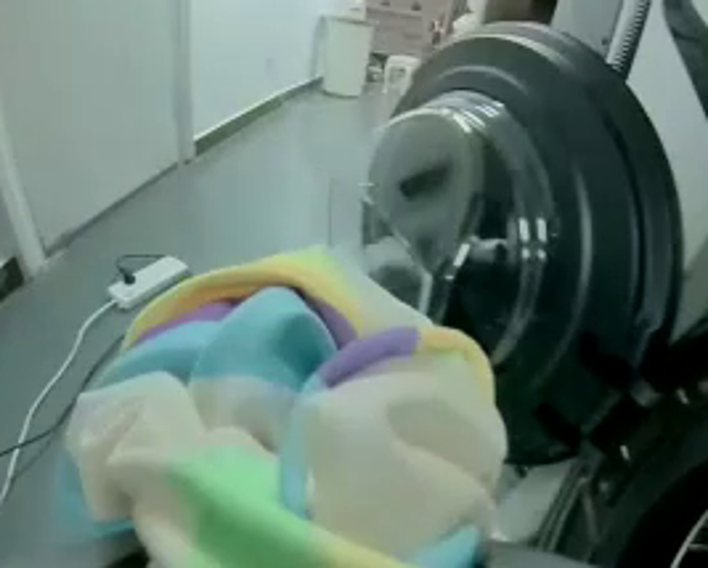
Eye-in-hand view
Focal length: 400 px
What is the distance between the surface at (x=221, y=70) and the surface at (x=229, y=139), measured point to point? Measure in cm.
39.7 centimetres
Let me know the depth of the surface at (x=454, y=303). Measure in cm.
33.1 centimetres
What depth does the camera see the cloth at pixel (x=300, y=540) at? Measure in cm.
6.5 centimetres
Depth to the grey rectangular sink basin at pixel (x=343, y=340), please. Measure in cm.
Grey rectangular sink basin not found
